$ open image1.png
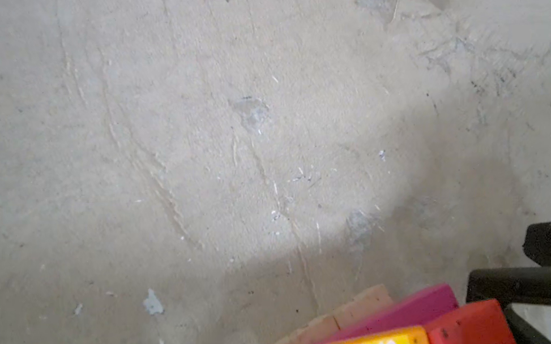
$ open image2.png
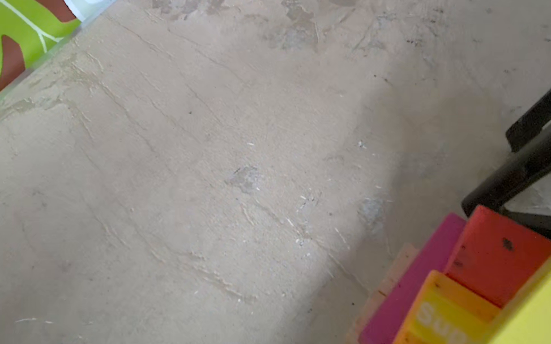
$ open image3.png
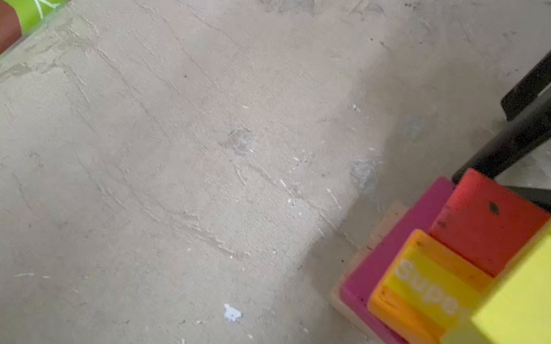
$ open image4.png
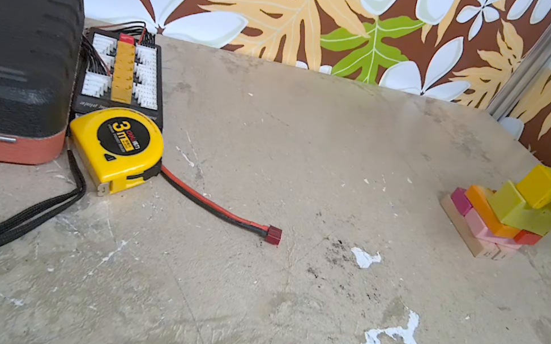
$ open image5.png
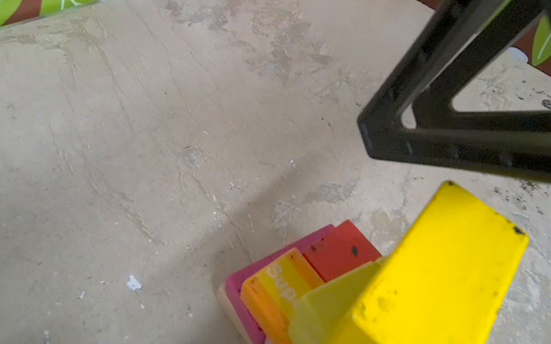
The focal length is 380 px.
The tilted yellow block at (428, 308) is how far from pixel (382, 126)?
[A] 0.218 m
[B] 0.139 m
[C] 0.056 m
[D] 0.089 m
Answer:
C
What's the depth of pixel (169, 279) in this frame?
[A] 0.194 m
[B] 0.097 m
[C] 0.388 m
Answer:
A
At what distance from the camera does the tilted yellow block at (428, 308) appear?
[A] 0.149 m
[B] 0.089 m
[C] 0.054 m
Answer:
B
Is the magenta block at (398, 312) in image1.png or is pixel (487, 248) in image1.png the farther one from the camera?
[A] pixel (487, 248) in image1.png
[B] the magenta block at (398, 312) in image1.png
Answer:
A
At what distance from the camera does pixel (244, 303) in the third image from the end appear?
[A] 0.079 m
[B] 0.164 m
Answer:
B
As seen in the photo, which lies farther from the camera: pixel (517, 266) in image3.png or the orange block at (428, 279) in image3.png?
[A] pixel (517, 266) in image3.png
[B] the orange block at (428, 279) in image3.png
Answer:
B
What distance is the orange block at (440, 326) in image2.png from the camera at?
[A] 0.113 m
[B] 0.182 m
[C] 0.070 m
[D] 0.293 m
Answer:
A
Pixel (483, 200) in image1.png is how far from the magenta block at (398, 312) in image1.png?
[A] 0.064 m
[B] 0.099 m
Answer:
B
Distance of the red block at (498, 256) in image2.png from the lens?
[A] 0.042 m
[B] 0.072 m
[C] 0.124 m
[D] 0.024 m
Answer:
C
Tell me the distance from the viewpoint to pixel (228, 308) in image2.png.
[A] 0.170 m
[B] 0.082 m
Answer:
A
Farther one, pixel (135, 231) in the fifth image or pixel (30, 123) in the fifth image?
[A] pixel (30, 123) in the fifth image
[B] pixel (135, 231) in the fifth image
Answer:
A
